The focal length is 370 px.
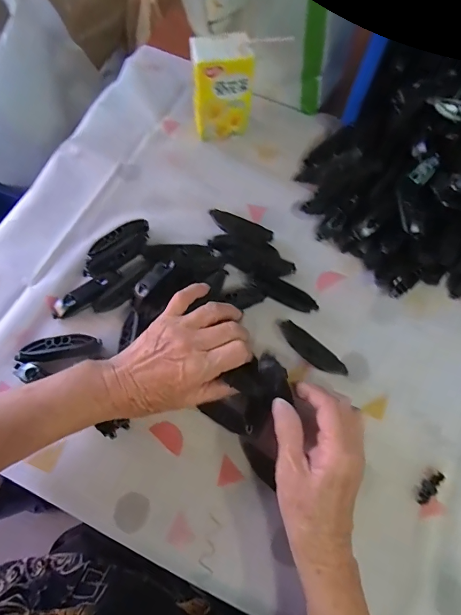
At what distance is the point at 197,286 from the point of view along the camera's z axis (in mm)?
360

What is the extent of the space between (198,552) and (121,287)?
0.860 ft

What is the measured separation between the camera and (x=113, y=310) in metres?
0.400

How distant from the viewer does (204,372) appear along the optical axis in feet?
1.024

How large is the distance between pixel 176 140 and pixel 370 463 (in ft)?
1.463

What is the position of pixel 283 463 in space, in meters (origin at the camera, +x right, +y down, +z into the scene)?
(0.043, 0.125, 0.295)

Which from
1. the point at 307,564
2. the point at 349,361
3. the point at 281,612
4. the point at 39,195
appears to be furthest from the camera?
the point at 39,195

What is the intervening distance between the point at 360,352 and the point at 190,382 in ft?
0.644

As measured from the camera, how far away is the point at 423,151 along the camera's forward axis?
419 millimetres

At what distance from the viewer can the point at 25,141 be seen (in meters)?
0.745

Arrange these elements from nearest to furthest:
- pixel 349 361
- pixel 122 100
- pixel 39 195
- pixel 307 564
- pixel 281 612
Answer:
pixel 307 564 < pixel 281 612 < pixel 349 361 < pixel 39 195 < pixel 122 100

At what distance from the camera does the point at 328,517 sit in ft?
0.895

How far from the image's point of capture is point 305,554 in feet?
0.887

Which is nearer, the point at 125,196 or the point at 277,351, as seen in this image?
the point at 277,351

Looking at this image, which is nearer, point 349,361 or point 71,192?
point 349,361

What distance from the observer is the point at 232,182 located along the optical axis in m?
0.476

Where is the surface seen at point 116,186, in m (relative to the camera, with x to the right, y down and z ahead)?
(-0.139, -0.148, 0.451)

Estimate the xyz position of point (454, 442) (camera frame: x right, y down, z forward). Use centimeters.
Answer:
(22.4, 13.5, 36.7)

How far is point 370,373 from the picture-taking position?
39.3 cm

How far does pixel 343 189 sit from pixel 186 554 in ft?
1.378

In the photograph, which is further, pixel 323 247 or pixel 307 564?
pixel 323 247

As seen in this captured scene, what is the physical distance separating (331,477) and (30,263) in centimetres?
37.1

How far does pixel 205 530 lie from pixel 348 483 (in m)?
0.139
